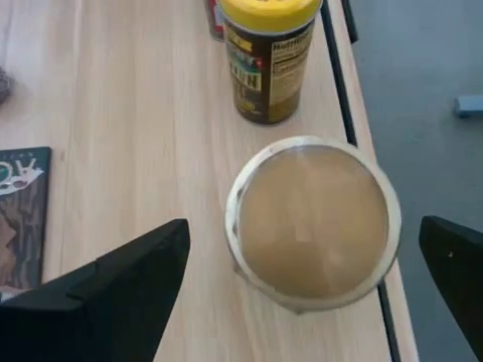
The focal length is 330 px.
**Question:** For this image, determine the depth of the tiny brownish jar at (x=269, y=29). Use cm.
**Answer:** 15.1cm

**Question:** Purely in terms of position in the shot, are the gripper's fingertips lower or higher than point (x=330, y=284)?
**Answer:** Higher

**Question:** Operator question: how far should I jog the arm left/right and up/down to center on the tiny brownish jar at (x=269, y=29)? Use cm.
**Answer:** Left 1.3cm, then up 6.7cm

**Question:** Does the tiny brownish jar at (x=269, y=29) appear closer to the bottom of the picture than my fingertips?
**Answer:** No

